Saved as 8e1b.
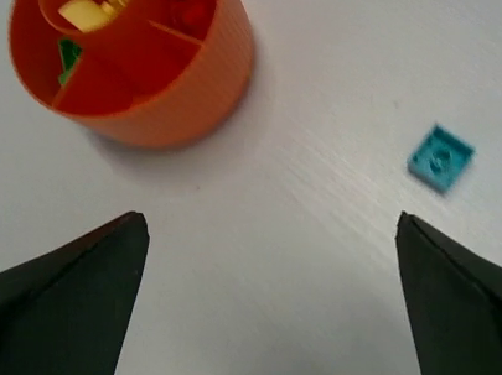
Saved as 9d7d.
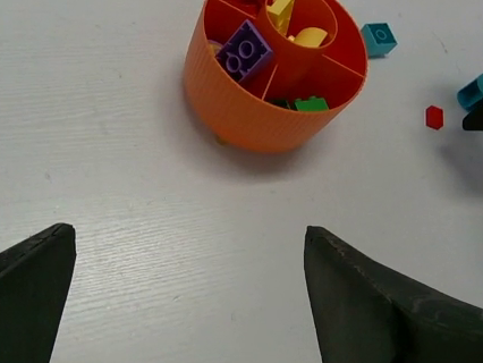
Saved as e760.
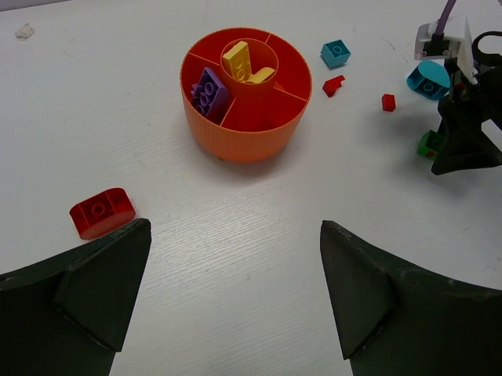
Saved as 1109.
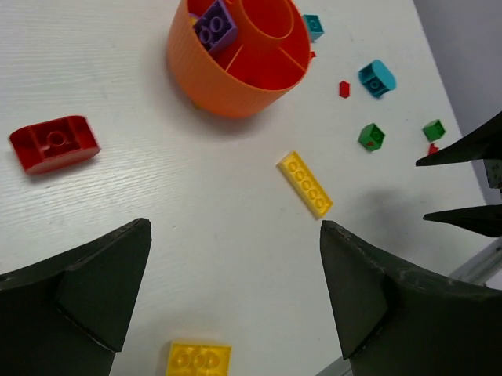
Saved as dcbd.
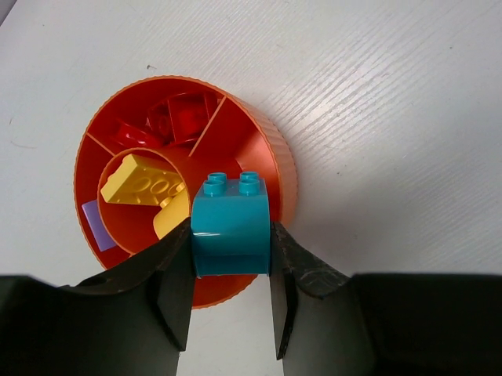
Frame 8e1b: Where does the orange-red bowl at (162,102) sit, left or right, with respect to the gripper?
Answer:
Left.
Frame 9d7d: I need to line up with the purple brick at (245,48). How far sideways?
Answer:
1.4 inches right.
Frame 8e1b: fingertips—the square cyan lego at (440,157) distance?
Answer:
Approx. 8.0 inches.
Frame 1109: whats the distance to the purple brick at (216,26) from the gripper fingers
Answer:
Approx. 9.0 inches.
